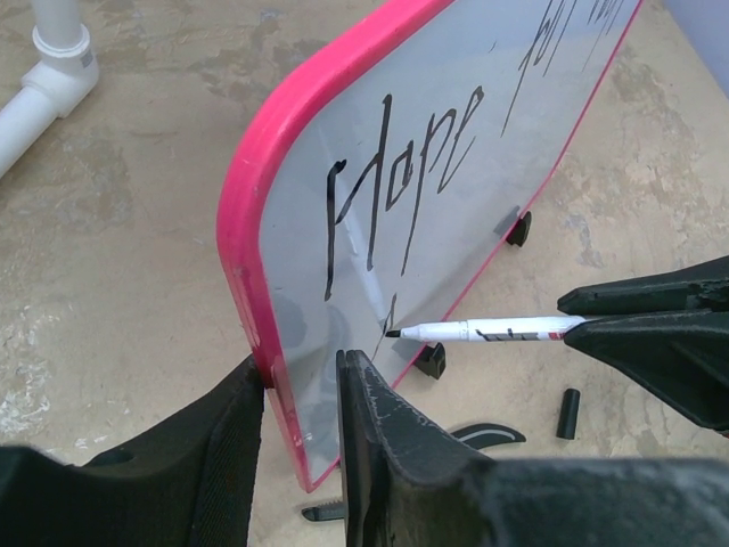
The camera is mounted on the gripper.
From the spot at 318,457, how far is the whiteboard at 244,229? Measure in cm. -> 17.4cm
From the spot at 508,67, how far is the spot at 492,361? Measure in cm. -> 28.0cm
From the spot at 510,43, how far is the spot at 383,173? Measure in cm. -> 6.5cm
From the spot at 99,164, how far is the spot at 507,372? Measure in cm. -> 34.5cm
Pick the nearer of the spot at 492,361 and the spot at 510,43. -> the spot at 510,43
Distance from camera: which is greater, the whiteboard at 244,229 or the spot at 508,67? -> the spot at 508,67
